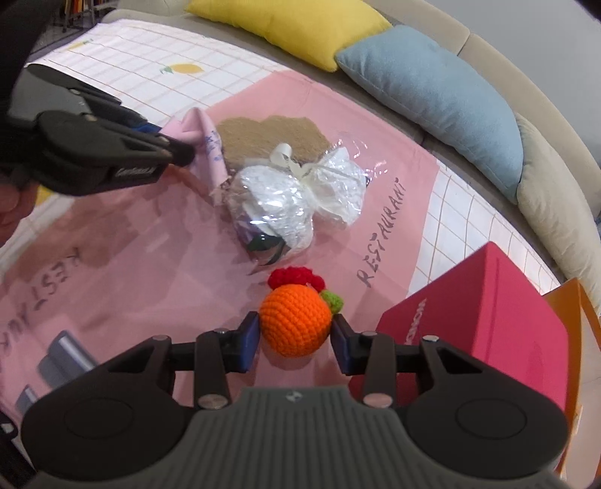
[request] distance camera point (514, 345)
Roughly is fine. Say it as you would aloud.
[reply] ten centimetres
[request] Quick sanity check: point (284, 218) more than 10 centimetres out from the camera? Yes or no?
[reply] yes
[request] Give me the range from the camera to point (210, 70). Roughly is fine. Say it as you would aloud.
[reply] thirty-four centimetres
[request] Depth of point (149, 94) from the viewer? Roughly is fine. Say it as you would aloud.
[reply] twenty-eight centimetres
